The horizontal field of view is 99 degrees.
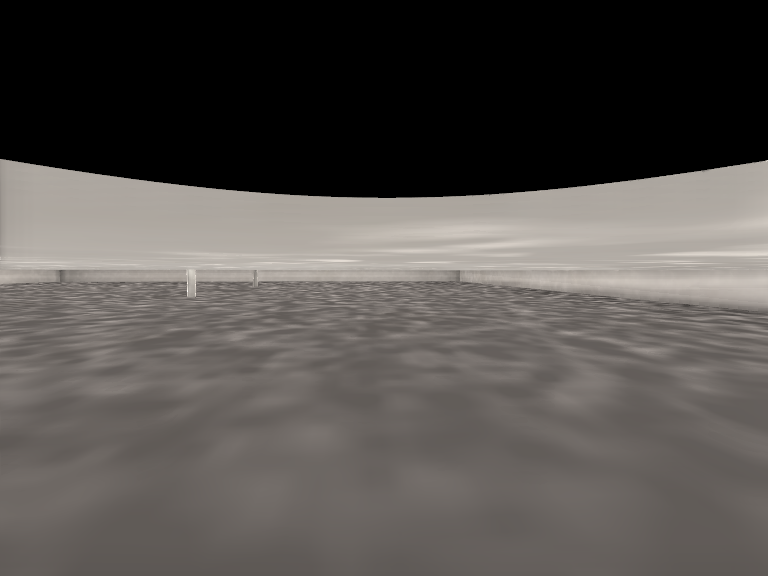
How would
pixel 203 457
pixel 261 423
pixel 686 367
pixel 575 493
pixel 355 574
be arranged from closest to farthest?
pixel 355 574
pixel 575 493
pixel 203 457
pixel 261 423
pixel 686 367

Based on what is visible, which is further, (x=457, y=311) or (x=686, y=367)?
(x=457, y=311)

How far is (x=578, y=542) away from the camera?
0.459 ft

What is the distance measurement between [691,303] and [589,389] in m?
1.180

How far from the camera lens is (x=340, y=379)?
34.9cm

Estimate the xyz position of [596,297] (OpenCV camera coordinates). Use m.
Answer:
(0.924, 0.041, 1.437)

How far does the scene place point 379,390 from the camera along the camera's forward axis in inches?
12.49

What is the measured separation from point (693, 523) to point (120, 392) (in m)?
0.421

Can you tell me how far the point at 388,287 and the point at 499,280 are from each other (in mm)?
970

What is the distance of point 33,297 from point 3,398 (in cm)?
157.2

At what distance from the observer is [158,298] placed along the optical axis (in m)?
1.348

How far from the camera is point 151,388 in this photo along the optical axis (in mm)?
321

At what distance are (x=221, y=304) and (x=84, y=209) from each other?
1.214 metres

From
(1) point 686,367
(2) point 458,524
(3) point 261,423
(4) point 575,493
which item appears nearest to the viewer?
(2) point 458,524

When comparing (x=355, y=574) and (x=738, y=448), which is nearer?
(x=355, y=574)

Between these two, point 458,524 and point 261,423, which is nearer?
point 458,524

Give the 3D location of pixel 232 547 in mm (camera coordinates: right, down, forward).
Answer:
(-63, 108, 137)

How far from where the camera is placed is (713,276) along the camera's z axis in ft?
3.489

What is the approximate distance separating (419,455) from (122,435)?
20.5cm

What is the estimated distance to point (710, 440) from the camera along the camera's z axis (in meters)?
0.225

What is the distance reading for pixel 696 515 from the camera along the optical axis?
15.6 centimetres

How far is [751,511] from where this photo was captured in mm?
158

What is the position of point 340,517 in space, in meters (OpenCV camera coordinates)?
(-0.020, 0.107, 0.154)
